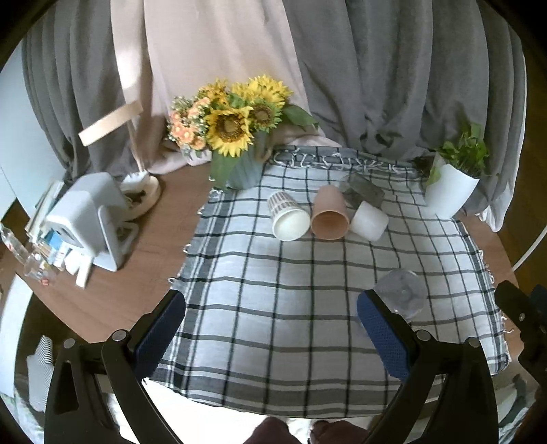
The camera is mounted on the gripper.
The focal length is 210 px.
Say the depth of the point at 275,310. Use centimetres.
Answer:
Roughly 32.2cm.
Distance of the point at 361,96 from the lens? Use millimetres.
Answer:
Roughly 409mm.
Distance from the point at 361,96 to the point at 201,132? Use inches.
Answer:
Roughly 15.5in.
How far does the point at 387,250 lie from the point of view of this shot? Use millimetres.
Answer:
Roughly 381mm.
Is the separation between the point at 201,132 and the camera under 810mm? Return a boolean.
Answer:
True
